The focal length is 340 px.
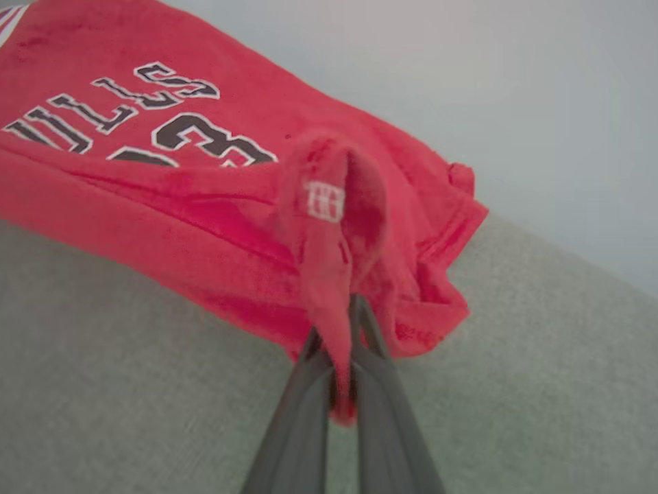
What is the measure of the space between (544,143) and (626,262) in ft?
0.587

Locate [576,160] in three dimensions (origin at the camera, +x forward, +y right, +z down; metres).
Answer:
(0.308, 0.232, -0.081)

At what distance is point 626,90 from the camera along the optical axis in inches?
9.87

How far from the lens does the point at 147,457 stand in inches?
5.56

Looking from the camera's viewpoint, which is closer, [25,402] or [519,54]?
[25,402]

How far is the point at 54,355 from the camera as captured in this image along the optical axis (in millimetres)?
157

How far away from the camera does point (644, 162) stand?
0.923 ft

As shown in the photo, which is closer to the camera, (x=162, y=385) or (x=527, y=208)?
(x=162, y=385)

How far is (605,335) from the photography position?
0.212m

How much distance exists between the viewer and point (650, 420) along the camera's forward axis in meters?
0.185

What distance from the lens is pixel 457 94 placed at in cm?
31.2

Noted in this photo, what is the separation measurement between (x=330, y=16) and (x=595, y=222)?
0.339 meters

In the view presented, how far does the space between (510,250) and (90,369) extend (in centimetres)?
25.9

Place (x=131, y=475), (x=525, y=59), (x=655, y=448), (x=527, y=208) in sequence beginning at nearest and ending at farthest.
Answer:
(x=131, y=475) < (x=655, y=448) < (x=525, y=59) < (x=527, y=208)

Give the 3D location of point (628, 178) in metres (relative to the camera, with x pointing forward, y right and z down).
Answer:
(0.298, 0.276, -0.063)

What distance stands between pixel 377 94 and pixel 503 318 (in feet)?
0.835

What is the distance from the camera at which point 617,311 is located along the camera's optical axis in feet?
0.735

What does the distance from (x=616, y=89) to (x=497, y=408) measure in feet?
0.862

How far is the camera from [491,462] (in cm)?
16.0

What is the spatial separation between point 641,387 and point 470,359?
0.114m

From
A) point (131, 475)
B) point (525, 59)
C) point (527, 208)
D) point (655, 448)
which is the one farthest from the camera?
point (527, 208)

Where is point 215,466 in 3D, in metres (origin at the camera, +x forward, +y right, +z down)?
(0.143, -0.048, 0.094)
